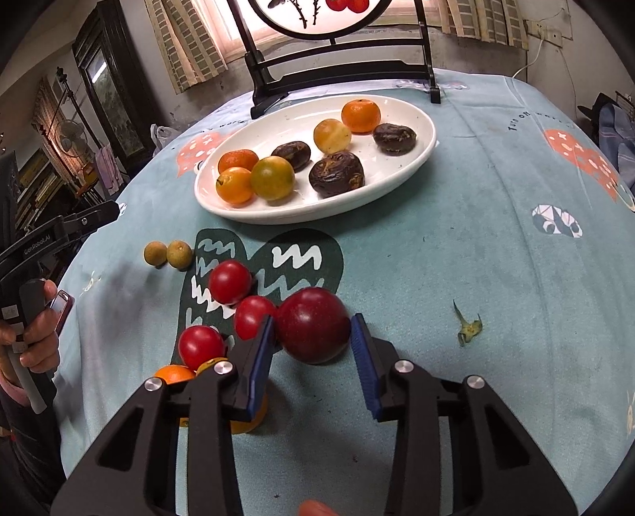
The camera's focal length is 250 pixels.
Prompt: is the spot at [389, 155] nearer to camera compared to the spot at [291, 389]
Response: No

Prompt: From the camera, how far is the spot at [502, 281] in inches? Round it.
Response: About 5 inches

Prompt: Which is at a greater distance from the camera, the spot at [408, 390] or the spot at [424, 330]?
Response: The spot at [424, 330]

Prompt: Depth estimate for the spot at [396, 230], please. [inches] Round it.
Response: About 7 inches

